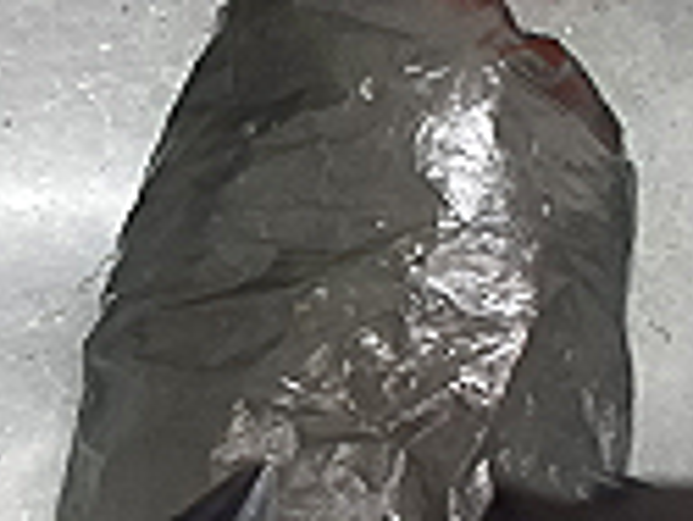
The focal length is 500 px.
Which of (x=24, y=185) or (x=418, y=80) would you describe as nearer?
(x=418, y=80)

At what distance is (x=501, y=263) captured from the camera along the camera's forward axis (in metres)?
0.181

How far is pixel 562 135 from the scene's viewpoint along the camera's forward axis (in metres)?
0.205

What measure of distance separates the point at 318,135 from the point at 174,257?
7.7 centimetres

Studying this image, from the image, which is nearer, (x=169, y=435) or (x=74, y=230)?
(x=169, y=435)

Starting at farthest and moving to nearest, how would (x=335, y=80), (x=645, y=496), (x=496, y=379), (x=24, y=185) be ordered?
1. (x=24, y=185)
2. (x=335, y=80)
3. (x=496, y=379)
4. (x=645, y=496)

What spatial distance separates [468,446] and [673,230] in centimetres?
58.7

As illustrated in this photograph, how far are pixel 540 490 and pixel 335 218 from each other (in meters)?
0.118

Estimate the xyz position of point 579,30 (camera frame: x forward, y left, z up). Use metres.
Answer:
(0.617, -0.285, 0.282)

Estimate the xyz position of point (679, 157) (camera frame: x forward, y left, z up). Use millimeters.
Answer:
(651, -429, 133)

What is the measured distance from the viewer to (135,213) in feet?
0.770

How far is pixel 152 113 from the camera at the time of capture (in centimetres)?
37.4

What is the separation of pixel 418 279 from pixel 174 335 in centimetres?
9.7

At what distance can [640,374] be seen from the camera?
54.5 centimetres

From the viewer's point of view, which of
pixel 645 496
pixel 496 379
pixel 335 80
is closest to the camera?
pixel 645 496

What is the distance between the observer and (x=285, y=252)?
0.184 m

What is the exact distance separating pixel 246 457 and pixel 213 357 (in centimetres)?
3.7

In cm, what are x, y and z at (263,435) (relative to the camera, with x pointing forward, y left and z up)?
(17.0, 2.8, -5.9)

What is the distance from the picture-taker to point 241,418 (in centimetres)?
17.3

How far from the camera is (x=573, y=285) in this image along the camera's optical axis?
19.5 cm

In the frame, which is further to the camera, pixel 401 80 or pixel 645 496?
pixel 401 80

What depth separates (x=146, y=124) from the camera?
14.62 inches

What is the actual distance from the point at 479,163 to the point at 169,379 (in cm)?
14.3
